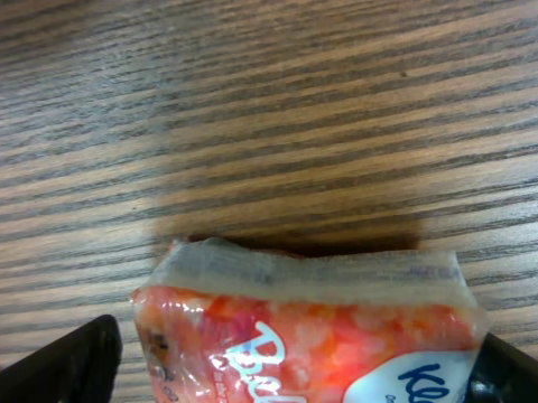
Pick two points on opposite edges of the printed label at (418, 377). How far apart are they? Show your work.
Physical size: about 2.1 cm
Opposite edges: (363, 377), (467, 377)
Size in the image = 467 - 363 = 104 px
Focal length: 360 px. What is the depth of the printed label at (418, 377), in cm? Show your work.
Depth = focal length * physical size / size in the image = 360 * 2.1 / 104 = 7.3 cm
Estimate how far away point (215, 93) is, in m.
0.083
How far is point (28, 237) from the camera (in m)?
0.107
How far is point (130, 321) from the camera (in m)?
0.117
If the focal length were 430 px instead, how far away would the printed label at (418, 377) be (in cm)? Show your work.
Depth = focal length * physical size / size in the image = 430 * 2.1 / 104 = 8.7 cm
